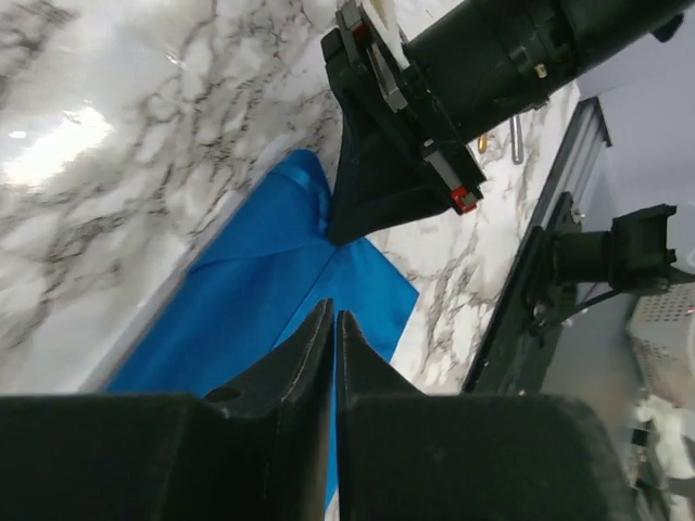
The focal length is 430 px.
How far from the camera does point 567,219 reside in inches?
22.23

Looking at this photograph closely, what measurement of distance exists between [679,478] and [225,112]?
3.564 feet

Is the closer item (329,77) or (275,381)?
(275,381)

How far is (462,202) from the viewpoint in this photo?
0.727 feet

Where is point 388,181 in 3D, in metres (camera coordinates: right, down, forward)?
(0.021, -0.046, 0.231)

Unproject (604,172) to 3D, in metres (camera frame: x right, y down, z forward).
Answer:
(0.424, -0.156, 0.703)

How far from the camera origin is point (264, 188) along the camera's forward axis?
0.241 meters

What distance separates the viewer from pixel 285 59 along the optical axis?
10.38 inches

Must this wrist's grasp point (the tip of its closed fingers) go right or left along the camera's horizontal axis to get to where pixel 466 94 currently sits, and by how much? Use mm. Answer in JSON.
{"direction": "right", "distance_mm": 57}

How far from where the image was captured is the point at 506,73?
0.178m

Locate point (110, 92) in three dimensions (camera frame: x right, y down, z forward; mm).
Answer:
(-111, -80, 194)

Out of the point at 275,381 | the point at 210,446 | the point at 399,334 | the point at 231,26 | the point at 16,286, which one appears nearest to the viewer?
the point at 210,446

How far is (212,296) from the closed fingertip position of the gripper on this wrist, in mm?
92

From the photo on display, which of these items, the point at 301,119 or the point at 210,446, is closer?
the point at 210,446

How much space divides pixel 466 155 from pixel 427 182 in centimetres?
2.5

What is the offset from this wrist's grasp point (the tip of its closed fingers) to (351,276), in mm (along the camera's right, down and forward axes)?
(7, -12, 139)

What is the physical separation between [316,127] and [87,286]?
166mm

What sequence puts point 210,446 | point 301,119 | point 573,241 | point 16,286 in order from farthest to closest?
point 573,241 > point 301,119 > point 16,286 > point 210,446

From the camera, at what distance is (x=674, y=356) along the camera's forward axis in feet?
2.339

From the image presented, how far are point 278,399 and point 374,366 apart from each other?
27mm

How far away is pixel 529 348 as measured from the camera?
488 mm

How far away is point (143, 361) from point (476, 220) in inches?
12.81

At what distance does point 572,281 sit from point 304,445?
523 mm

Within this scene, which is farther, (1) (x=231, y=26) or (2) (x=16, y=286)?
(1) (x=231, y=26)

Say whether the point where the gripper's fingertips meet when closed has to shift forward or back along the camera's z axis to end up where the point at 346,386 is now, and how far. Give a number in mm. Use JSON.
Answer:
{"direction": "back", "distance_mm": 70}

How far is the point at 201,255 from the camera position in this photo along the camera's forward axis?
8.62 inches

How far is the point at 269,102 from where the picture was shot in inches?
10.04
